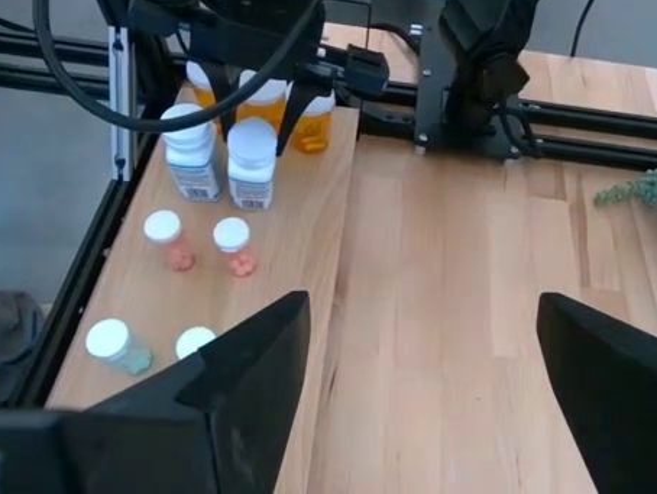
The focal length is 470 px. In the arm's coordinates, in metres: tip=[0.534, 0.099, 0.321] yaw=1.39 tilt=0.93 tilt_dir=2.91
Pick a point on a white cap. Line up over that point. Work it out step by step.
White cap: pixel (232, 231)
Where the gripper would land: (363, 464)
Offset right in the image ≈ -0.108 m
Offset up in the image ≈ 0.148 m
Image right, in the arm's axes = (cos(yaw), sin(yaw)) = (cos(1.39), sin(1.39)) = (0.180, 0.984)
Image up, in the arm's axes = (-sin(yaw), cos(yaw)) = (-0.984, 0.180)
Move = offset right * image right + offset up * image up = -0.108 * (0.180, 0.984) + 0.148 * (-0.984, 0.180) = (-0.165, -0.080) m
Target = tip + move = (0.534, 0.099) + (-0.165, -0.080) = (0.369, 0.019) m
Distance to move = sqrt((-0.165)^2 + (-0.080)^2) = 0.183 m
Lined up already (within 0.02 m)? 0.183 >= 0.02, so no
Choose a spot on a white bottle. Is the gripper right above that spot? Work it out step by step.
White bottle: pixel (252, 134)
Where the gripper would land: (363, 464)
Offset right in the image ≈ -0.099 m
Offset up in the image ≈ 0.221 m
Image right, in the arm's axes = (cos(yaw), sin(yaw)) = (cos(1.39), sin(1.39)) = (0.180, 0.984)
Image up, in the arm's axes = (-sin(yaw), cos(yaw)) = (-0.984, 0.180)
Move = offset right * image right + offset up * image up = -0.099 * (0.180, 0.984) + 0.221 * (-0.984, 0.180) = (-0.235, -0.058) m
Target = tip + move = (0.534, 0.099) + (-0.235, -0.058) = (0.299, 0.041) m
Distance to move = sqrt((-0.235)^2 + (-0.058)^2) = 0.242 m
Lined up (within 0.02 m)? 0.242 >= 0.02, so no
